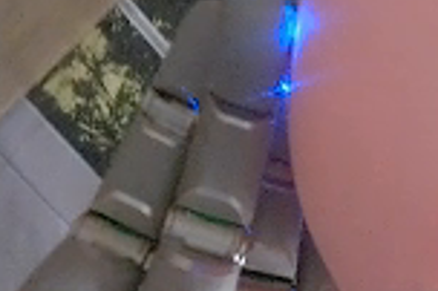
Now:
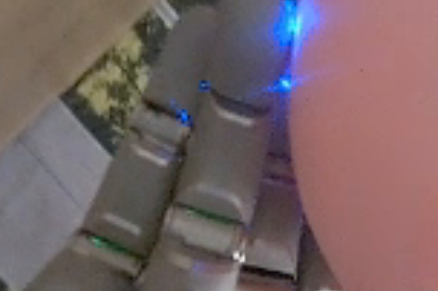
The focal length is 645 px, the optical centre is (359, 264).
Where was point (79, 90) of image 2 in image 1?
[45, 88]
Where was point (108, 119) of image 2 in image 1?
[75, 117]
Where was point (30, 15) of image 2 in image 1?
out of view
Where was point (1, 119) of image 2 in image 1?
out of view
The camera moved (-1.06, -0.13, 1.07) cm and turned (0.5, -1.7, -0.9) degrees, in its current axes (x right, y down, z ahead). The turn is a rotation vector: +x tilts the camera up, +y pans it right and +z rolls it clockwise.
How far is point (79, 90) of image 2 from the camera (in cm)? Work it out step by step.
In image 1: (45, 88)
Lens distortion: small, but non-square pixels can throw off triangulation
Estimated depth ≈ 52.3 cm
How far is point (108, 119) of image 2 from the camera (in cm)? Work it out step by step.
In image 1: (75, 117)
Lens distortion: small, but non-square pixels can throw off triangulation
Estimated depth ≈ 52.9 cm
